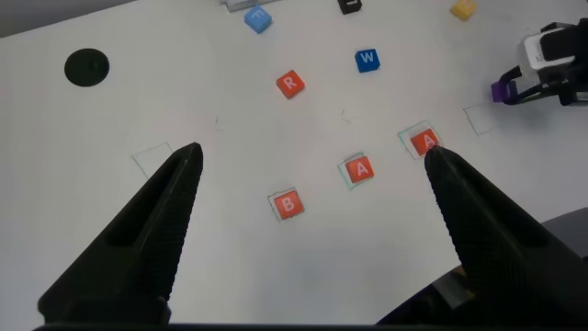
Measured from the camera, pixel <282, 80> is 42.7 centimetres away.
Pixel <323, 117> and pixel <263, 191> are 14.2 centimetres apart.
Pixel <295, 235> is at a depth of 40.1 centimetres.
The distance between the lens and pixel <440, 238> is 42.5 centimetres.
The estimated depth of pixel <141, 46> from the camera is 42.9 centimetres.
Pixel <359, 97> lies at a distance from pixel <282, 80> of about 12.2 centimetres.
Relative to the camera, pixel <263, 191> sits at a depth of 40.8 centimetres.
